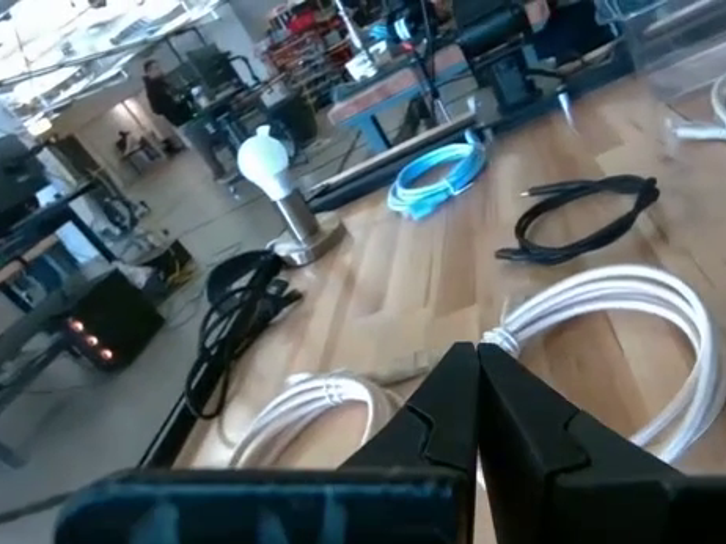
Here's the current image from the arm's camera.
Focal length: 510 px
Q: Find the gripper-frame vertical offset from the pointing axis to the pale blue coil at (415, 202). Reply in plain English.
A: The up/down move of the end effector in its own frame that lines it up with the pale blue coil at (415, 202) is 1.7 inches down.
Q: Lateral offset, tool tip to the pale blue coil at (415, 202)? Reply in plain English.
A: Relative to the jaws, the side-to-side position of the pale blue coil at (415, 202) is 1.2 inches left.
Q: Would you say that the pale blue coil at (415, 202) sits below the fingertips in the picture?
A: No.
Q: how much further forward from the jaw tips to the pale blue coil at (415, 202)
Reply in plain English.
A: Ignoring sideways offset, the pale blue coil at (415, 202) is ahead of the fingertips along the gripper's axis by 17.3 inches.
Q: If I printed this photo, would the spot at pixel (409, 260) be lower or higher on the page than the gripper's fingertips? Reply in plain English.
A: The spot at pixel (409, 260) is higher in the photo.
